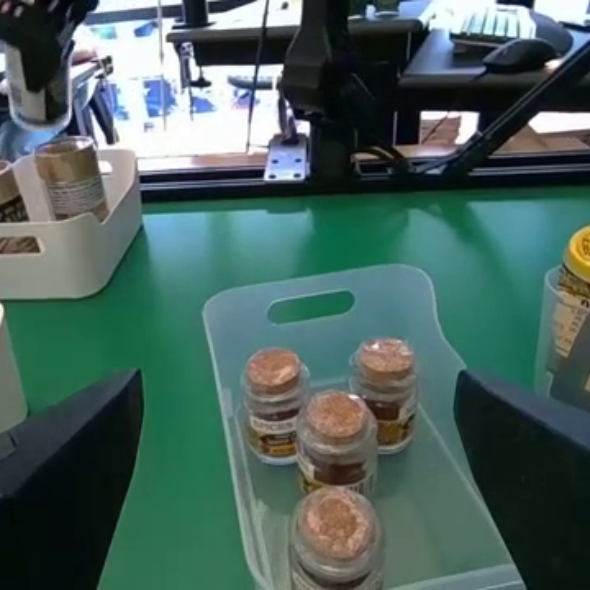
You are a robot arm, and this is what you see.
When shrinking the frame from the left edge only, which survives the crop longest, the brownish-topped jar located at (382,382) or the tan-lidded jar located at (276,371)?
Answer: The brownish-topped jar
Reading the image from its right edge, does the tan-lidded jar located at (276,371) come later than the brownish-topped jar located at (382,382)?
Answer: Yes
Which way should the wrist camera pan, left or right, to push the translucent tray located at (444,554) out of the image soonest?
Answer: Left
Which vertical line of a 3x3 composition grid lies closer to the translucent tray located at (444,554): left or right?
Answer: Right
